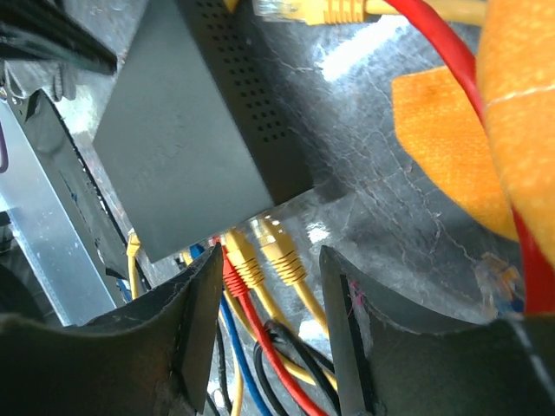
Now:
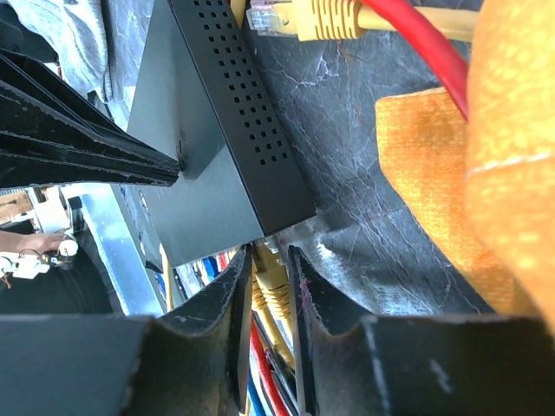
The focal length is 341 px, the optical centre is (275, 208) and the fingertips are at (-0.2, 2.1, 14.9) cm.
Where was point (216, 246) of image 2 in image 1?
[212, 228]
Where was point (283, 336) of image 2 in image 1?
[280, 307]
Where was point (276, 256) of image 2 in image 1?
[278, 227]
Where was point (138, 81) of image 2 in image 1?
[121, 71]
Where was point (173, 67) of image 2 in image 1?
[169, 54]
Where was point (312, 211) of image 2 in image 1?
[310, 185]
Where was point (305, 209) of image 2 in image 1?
[304, 183]
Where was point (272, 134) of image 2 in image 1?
[271, 115]
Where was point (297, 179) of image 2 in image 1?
[295, 156]
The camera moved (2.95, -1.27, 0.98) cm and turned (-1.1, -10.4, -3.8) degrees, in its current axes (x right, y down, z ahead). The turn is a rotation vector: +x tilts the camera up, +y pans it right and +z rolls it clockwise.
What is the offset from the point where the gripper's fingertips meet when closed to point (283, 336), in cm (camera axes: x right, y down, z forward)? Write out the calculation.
Match in image 1: (280, 307)
Lens distortion: small
Corrected for the turn = (280, 307) rotated by (1.1, 10.4, 3.8) degrees = (336, 304)
Disparity in x = 336 - 283 = 53 px
Pixels from centre = 336 - 275 = 61 px
Depth = (focal length * move right - pixels from centre * move ahead) / disparity = (341 * 2.95 - 61 * 0.98) / 53 = (1005.95 - 59.78) / 53 = 946.17 / 53 = 17.9 cm
Right of the camera = (x - centre x) * depth / focal length = (283 - 275) * 17.9 / 341 = 0.4 cm
Down from the camera = (y - centre y) * depth / focal length = (336 - 208) * 17.9 / 341 = 6.7 cm
From the fingertips = (right, down, depth) - fingertips = (0.4, 6.7, 17.9) - (-0.2, 2.1, 14.9) = (0.6, 4.6, 3.0) cm
If I closed now, would that point be between the fingertips? no
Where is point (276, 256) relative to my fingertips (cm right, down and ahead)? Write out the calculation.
Match in image 1: (278, 227)
Lens distortion: small
Corrected for the turn = (278, 227) rotated by (1.1, 10.4, 3.8) degrees = (340, 223)
Disparity in x = 340 - 276 = 64 px
Pixels from centre = 340 - 275 = 65 px
Depth = (focal length * move right - pixels from centre * move ahead) / disparity = (341 * 2.95 - 65 * 0.98) / 64 = (1005.95 - 63.7) / 64 = 942.25 / 64 = 14.7 cm
Right of the camera = (x - centre x) * depth / focal length = (276 - 275) * 14.7 / 341 = 0.0 cm
Down from the camera = (y - centre y) * depth / focal length = (256 - 208) * 14.7 / 341 = 2.1 cm
From the fingertips = (right, down, depth) - fingertips = (0.0, 2.1, 14.7) - (-0.2, 2.1, 14.9) = (0.2, 0.0, -0.2) cm
If I closed now, would that point be between the fingertips? yes
